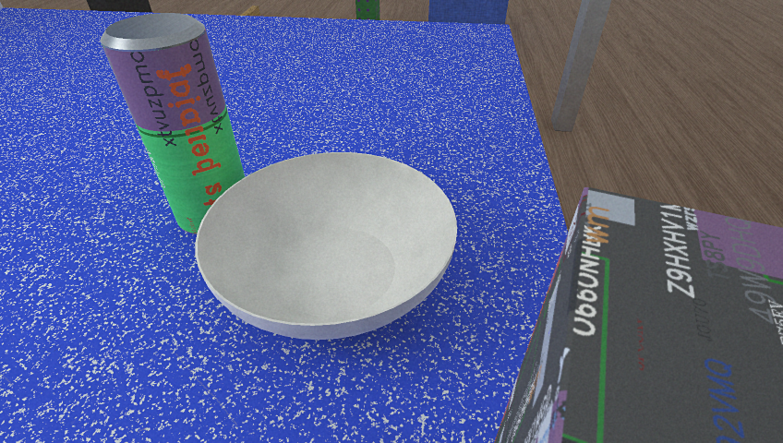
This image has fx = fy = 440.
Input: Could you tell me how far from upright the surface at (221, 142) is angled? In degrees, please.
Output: 0
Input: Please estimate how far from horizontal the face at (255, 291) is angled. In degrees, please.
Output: 33
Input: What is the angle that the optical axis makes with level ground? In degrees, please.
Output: 41
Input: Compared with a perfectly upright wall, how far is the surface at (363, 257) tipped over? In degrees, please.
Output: 90
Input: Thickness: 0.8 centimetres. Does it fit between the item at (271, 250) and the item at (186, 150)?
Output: Yes.
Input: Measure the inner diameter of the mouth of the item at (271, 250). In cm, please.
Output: 14.3
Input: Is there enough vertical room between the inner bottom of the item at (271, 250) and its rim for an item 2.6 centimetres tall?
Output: Yes.
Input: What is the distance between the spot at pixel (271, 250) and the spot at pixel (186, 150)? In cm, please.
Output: 7.9
